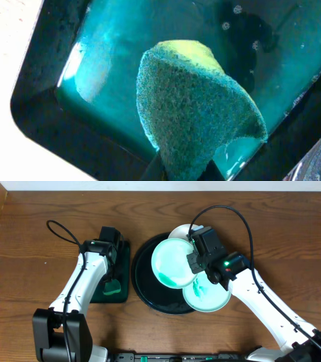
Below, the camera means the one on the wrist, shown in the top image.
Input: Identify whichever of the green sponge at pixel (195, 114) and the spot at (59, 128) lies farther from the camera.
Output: Probably the spot at (59, 128).
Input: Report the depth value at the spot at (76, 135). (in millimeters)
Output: The depth is 202 mm.
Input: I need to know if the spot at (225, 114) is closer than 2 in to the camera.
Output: no
